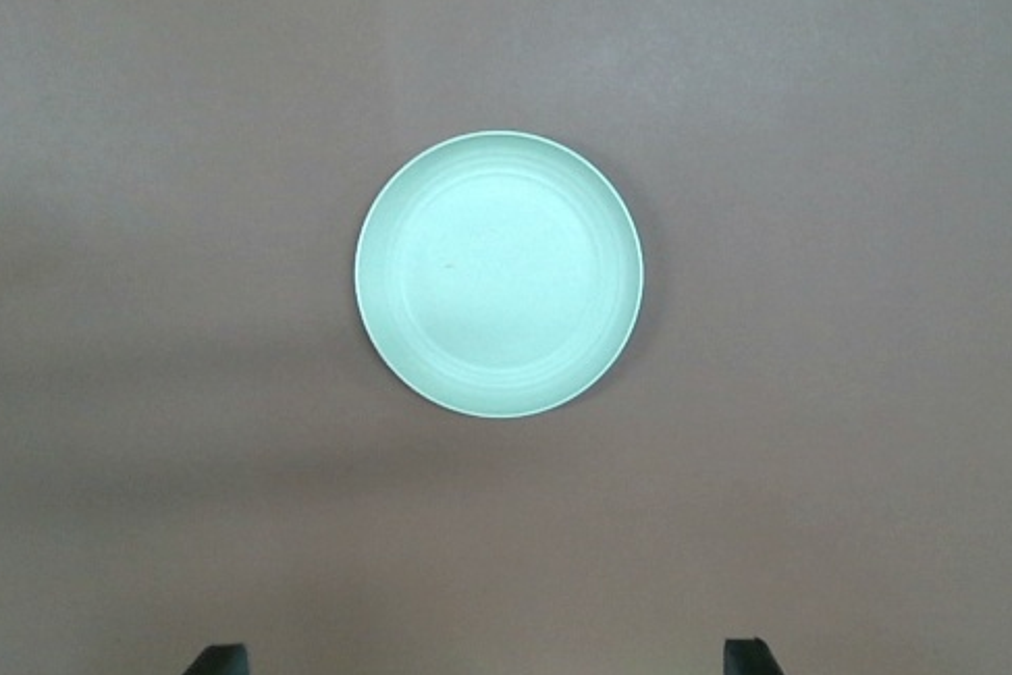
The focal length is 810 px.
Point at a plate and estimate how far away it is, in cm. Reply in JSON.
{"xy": [497, 254], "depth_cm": 64.4}
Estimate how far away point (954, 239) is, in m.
0.65
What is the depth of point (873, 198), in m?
0.64
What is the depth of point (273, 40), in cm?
60.8
